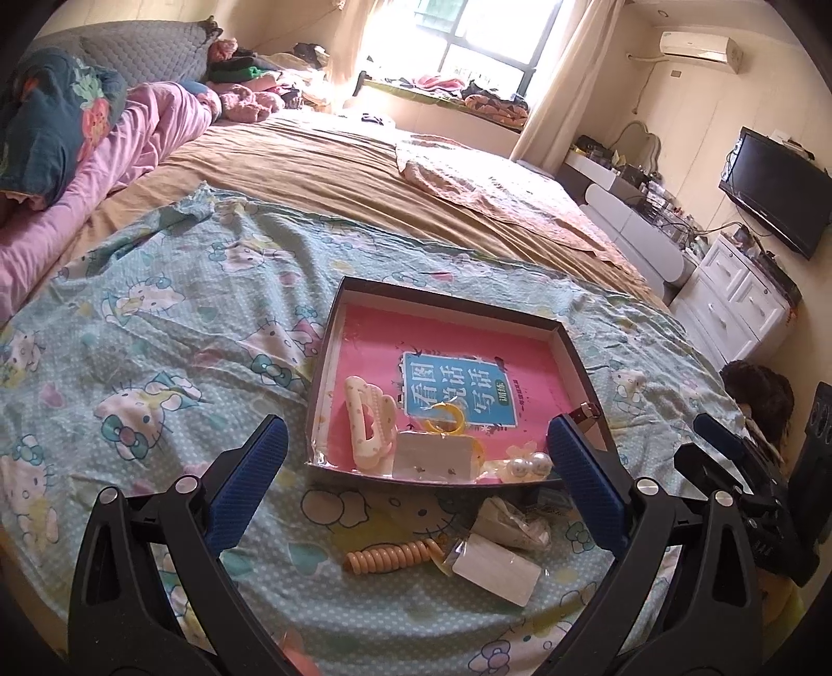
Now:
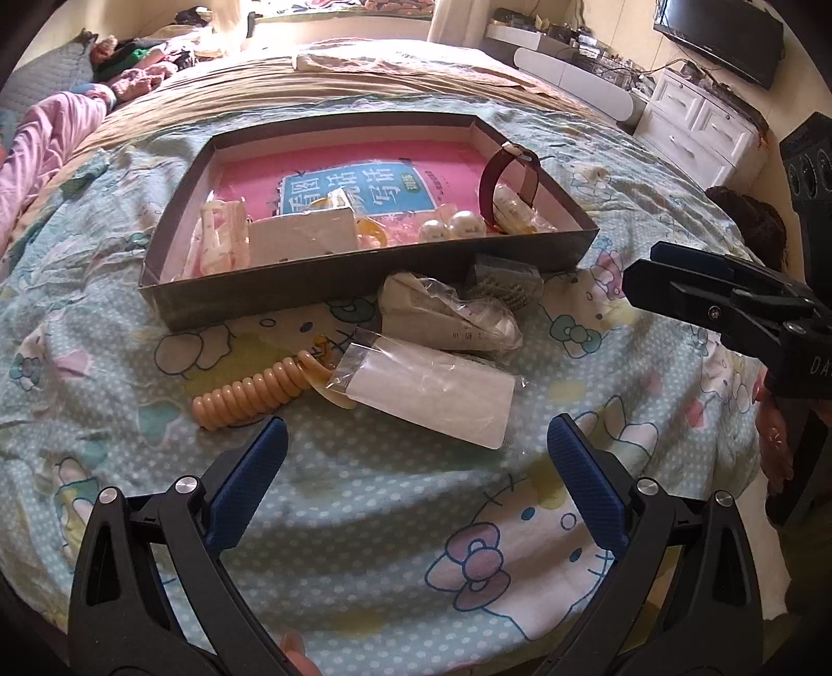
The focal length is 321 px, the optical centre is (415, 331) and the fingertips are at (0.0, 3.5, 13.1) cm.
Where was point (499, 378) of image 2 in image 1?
[533, 569]
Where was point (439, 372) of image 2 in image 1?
[504, 564]
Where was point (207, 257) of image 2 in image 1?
[361, 449]
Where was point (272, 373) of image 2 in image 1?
[409, 549]
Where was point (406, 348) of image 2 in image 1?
[487, 544]
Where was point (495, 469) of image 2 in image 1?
[518, 616]
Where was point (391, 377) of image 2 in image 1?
[478, 563]
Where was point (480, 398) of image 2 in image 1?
[522, 580]
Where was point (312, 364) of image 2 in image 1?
[435, 548]
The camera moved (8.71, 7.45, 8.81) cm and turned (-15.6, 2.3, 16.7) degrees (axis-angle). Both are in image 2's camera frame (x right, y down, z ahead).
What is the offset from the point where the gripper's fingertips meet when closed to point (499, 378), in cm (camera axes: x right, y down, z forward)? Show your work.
In image 1: (533, 569)
Lens distortion: too large to triangulate
Depth ≈ 13.7 cm
Right of the camera = (x − centre x) × depth ÷ focal length = (499 − 415) × 13.7 ÷ 321 = 3.6 cm
Down from the camera = (y − centre y) × depth ÷ focal length = (378 − 331) × 13.7 ÷ 321 = 2.0 cm
From the fingertips = (right, down, depth) − fingertips = (3.6, 2.0, 13.7) − (0.0, 3.5, 13.1) = (3.6, -1.5, 0.6) cm
Would closing now pinch that exact spot? maybe
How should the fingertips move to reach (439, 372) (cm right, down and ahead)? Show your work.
In image 1: (504, 564)
Lens distortion: too large to triangulate
Depth ≈ 13.9 cm
Right of the camera = (x − centre x) × depth ÷ focal length = (439 − 415) × 13.9 ÷ 321 = 1.0 cm
Down from the camera = (y − centre y) × depth ÷ focal length = (372 − 331) × 13.9 ÷ 321 = 1.8 cm
From the fingertips = (right, down, depth) − fingertips = (1.0, 1.8, 13.9) − (0.0, 3.5, 13.1) = (1.0, -1.7, 0.8) cm
Would closing now pinch that exact spot? maybe
